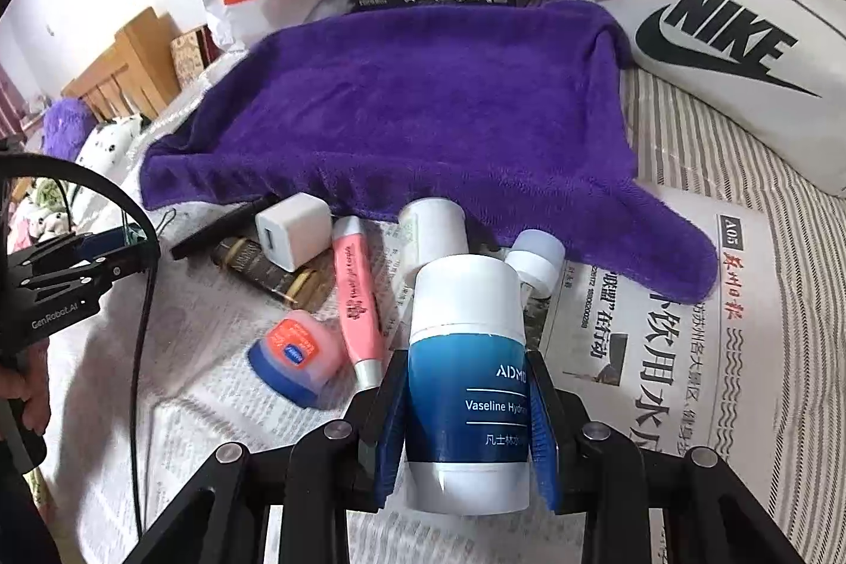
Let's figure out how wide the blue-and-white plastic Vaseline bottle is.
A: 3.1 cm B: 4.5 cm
A: 3.1 cm
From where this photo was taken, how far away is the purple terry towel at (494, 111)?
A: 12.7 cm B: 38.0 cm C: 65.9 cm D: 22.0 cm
D: 22.0 cm
